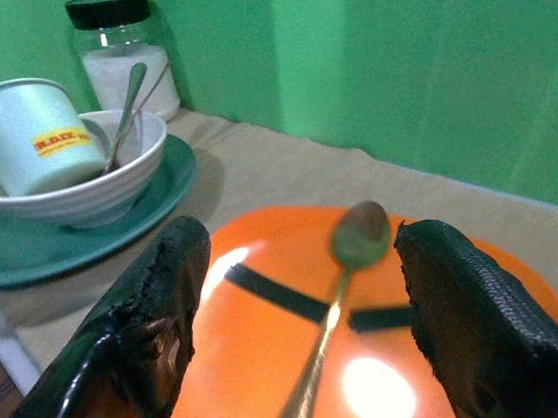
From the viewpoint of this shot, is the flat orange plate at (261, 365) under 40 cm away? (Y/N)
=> Y
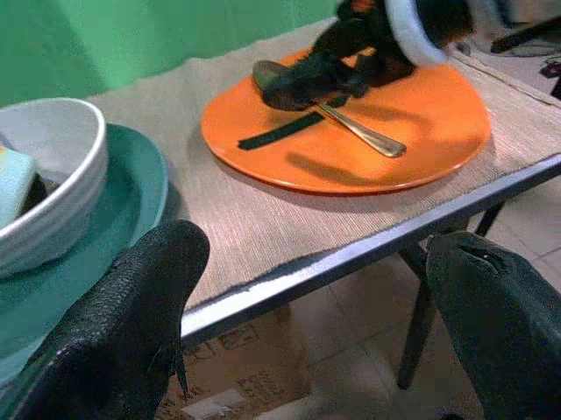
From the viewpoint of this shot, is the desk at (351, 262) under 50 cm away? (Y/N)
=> Y
